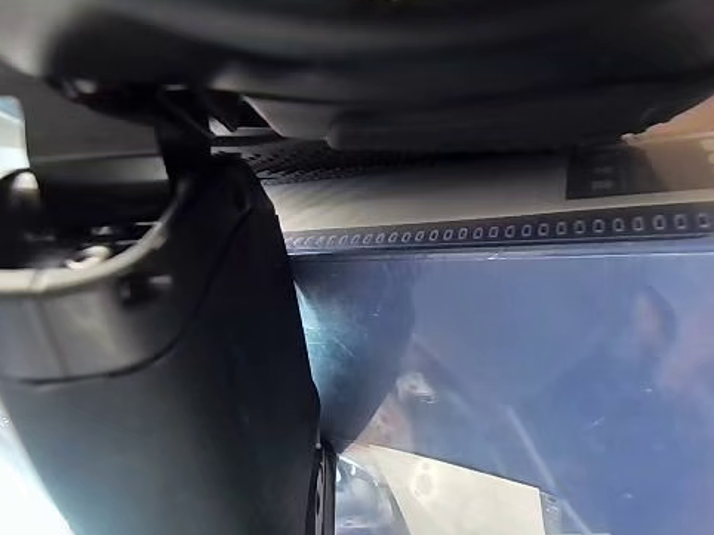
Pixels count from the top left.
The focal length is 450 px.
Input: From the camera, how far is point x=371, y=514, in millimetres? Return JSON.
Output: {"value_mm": 117}
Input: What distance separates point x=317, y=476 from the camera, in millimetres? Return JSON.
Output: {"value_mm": 98}
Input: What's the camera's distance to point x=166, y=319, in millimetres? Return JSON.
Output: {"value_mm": 49}
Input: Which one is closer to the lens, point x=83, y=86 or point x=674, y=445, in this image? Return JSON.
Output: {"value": "point x=83, y=86"}
